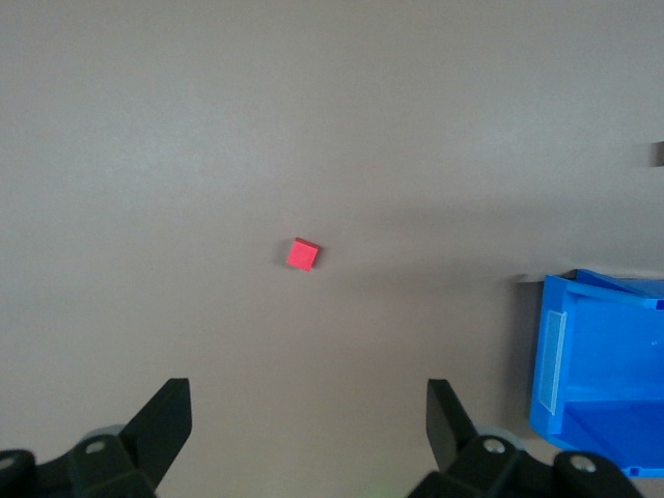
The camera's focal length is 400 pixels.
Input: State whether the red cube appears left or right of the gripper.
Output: left
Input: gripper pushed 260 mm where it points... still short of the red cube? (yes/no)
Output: yes
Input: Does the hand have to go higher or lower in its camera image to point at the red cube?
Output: up
